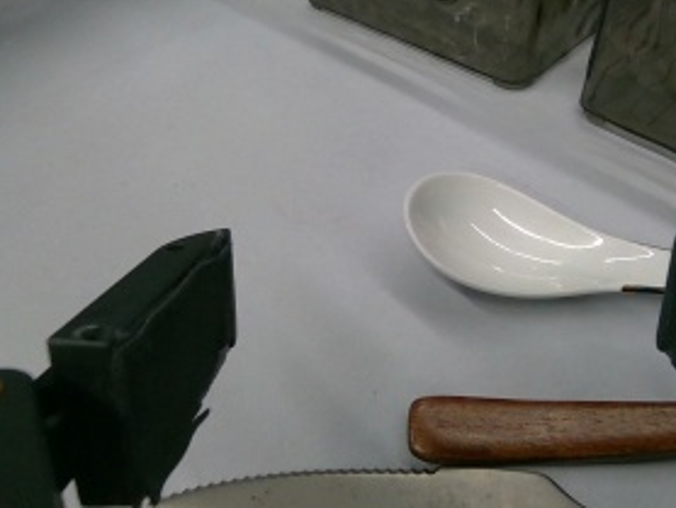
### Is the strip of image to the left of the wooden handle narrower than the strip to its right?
no

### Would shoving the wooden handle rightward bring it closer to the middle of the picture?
no

